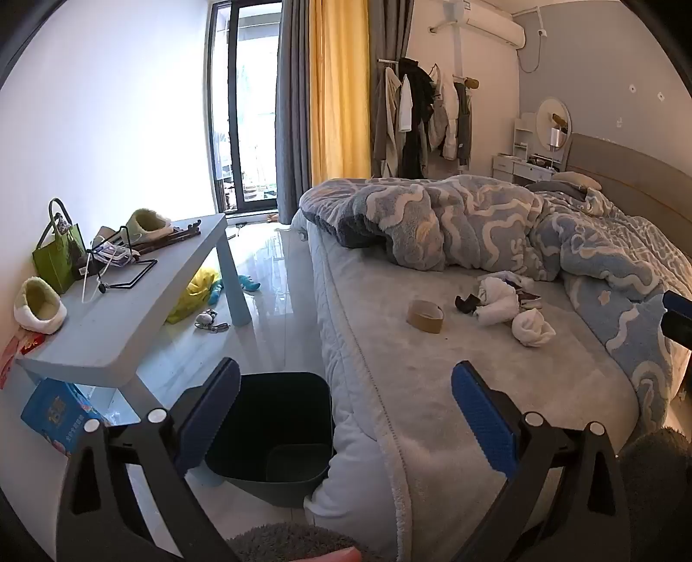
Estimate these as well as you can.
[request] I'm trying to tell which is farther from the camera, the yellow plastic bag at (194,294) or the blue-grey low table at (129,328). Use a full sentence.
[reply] Of the pair the yellow plastic bag at (194,294) and the blue-grey low table at (129,328), the one farther out is the yellow plastic bag.
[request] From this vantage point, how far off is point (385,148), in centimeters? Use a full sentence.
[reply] The distance from the camera to point (385,148) is 171 centimeters.
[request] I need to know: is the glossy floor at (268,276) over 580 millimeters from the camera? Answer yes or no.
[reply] Yes
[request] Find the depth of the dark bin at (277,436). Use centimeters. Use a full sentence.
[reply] In camera coordinates, the dark bin at (277,436) has a depth of 58 centimeters.
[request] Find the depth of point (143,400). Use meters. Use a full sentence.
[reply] Along the camera's viewing axis, point (143,400) is 0.32 meters out.
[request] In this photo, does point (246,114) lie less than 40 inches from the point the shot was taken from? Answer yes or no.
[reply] No
